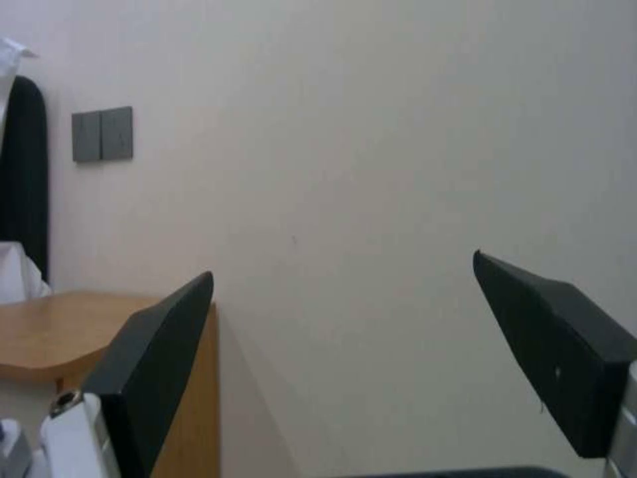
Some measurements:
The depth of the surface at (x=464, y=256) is 22.1 in.
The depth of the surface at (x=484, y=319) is 21.9 in.
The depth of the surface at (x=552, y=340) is 3.4 in.
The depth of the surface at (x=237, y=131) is 26.2 in.
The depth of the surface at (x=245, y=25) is 25.6 in.
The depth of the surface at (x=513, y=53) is 21.0 in.
